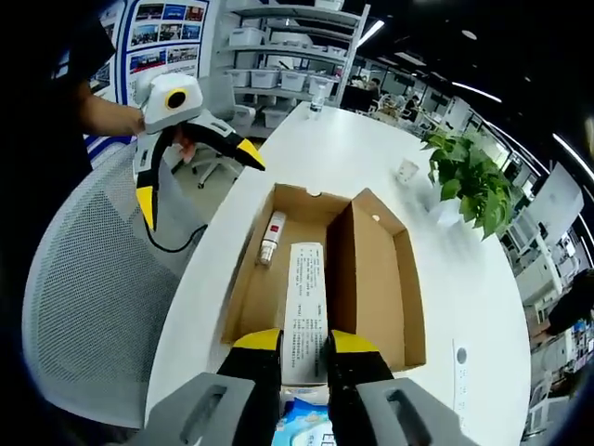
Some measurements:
**Question:** Find the true width of the white printed pack at (305, 311). (in inches)
**Answer:** 1.0 inches

**Question:** Which is nearer in depth, the white printed pack at (305, 311) or the open shoe box at (371, 279)?
**Answer:** the white printed pack

